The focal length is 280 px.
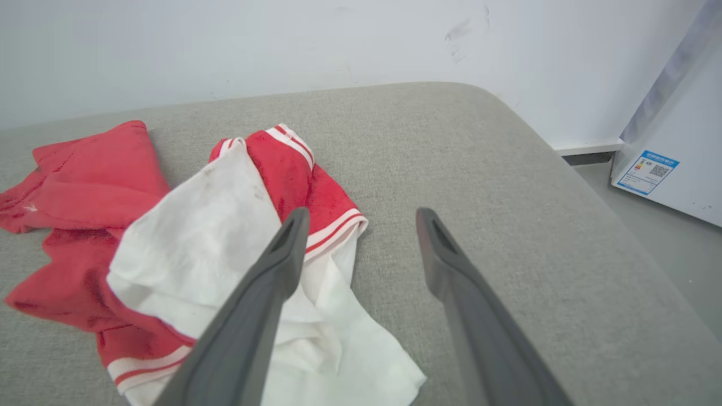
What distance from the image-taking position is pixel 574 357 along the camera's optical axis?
0.488 ft

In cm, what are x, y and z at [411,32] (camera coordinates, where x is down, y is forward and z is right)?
(-30.3, 49.1, 9.4)

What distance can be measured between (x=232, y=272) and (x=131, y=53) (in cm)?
56.9

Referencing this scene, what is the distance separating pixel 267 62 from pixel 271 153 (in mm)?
394

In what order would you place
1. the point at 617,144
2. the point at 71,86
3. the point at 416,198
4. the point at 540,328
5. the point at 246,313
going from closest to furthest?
the point at 246,313 → the point at 540,328 → the point at 416,198 → the point at 71,86 → the point at 617,144

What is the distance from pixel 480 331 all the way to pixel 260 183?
151 mm

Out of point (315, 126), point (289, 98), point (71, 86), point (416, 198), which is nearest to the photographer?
point (416, 198)

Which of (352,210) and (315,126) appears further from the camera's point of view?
(315,126)

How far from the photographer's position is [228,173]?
16.0cm

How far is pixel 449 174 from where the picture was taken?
24.7 cm

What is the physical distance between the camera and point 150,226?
0.115 metres

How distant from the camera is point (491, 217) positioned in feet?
0.702

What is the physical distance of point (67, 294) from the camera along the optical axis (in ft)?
0.415

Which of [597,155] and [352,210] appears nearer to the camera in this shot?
[352,210]

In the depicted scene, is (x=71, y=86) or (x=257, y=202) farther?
(x=71, y=86)

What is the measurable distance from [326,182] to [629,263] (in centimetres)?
23.2

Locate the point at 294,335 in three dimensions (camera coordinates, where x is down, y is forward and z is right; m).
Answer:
(0.070, 0.140, -0.034)

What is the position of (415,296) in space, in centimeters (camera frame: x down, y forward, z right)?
(6.1, 17.1, 3.6)

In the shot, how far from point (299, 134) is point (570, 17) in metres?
0.569

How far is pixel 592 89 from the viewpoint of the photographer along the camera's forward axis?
0.597 m

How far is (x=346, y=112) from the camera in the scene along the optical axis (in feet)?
1.081

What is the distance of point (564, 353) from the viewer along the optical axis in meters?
0.150

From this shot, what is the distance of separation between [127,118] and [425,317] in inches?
16.57
